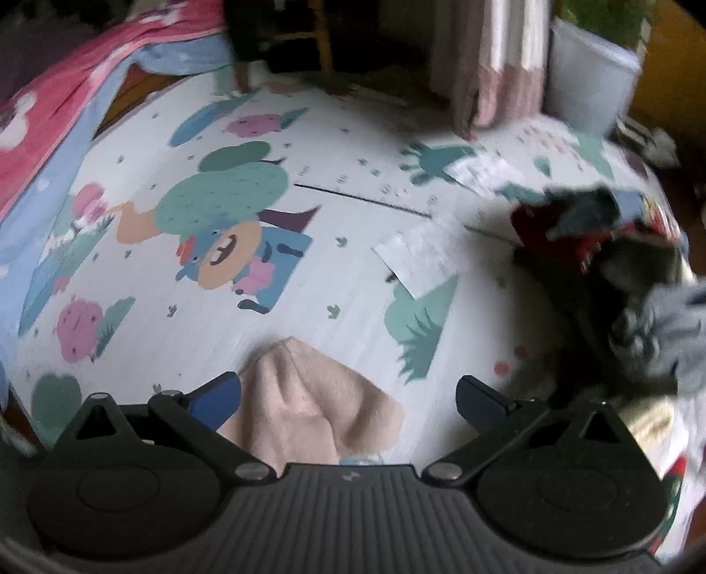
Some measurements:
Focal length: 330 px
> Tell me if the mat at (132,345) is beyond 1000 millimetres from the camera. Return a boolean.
false
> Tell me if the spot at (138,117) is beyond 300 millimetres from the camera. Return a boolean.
true
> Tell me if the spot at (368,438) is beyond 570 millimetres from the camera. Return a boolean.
false
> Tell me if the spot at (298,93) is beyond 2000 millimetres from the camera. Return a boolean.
false
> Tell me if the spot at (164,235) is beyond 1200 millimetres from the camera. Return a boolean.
false
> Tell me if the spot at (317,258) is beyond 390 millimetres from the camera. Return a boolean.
true
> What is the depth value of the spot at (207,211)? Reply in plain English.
675 millimetres, roughly.
